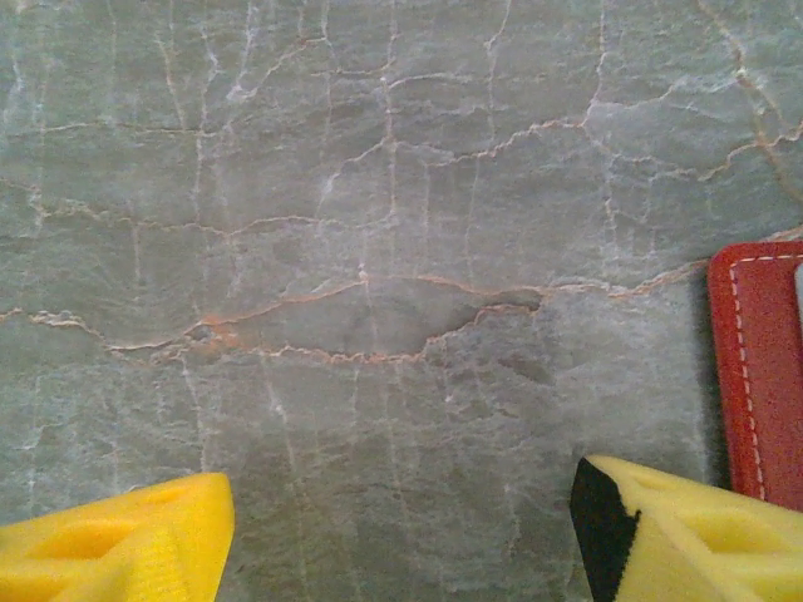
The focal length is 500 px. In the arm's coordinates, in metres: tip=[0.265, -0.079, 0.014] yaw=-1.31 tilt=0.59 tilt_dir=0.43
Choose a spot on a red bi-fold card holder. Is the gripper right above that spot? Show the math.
Red bi-fold card holder: pixel (750, 275)
Going straight down, the gripper lands at: (405, 477)
Offset right in the image ~ 0.066 m
Offset up in the image ~ 0.037 m
Image right, in the arm's axes = (cos(yaw), sin(yaw)) = (cos(-1.31), sin(-1.31)) = (0.258, -0.966)
Image up, in the arm's axes = (-sin(yaw), cos(yaw)) = (0.966, 0.258)
Move = offset right * image right + offset up * image up = 0.066 * (0.258, -0.966) + 0.037 * (0.966, 0.258) = (0.053, -0.054) m
Goal = tip + move = (0.265, -0.079) + (0.053, -0.054) = (0.318, -0.133) m
Length of the move = sqrt(0.053**2 + (-0.054)**2) = 0.076 m
Lined up (within 0.02 m)? 0.076 >= 0.02, so no
